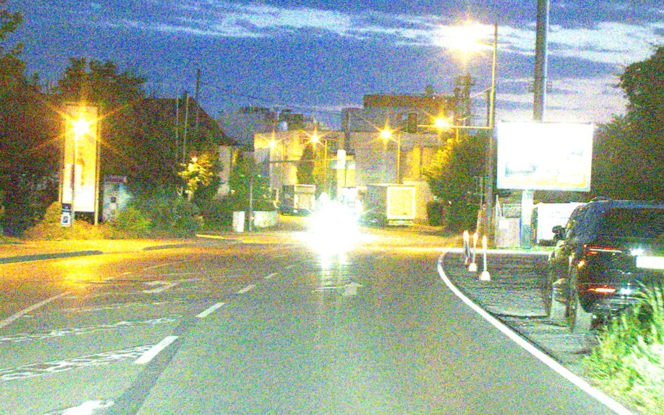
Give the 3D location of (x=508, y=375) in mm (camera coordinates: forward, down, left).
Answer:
(15487, 1469, -1545)

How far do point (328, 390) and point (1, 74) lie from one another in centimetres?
3508

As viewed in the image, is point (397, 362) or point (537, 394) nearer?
point (537, 394)

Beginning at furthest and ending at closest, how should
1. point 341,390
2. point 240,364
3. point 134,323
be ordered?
1. point 134,323
2. point 240,364
3. point 341,390

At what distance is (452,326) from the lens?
21357 mm

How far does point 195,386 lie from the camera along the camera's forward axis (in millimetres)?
13965

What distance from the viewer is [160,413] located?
12263 millimetres

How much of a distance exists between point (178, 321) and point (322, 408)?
27.8ft

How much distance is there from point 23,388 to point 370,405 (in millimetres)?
2746

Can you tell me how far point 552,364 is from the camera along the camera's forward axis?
54.4 feet

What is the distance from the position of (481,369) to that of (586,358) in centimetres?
180

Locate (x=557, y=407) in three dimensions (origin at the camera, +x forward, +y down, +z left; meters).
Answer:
(13.13, 1.48, -1.68)

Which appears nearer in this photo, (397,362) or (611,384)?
(611,384)

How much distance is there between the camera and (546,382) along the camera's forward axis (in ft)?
49.0

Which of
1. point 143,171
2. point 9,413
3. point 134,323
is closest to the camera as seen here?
point 9,413

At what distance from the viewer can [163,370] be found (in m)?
15.3

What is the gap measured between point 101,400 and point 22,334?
601 centimetres

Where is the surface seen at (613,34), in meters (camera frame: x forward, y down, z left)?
(14.55, -1.42, -2.32)

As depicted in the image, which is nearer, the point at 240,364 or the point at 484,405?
the point at 484,405

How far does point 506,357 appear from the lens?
56.6 ft

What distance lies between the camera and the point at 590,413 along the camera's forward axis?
1281 cm

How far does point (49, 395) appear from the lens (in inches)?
520

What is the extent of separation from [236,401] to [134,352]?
4113mm
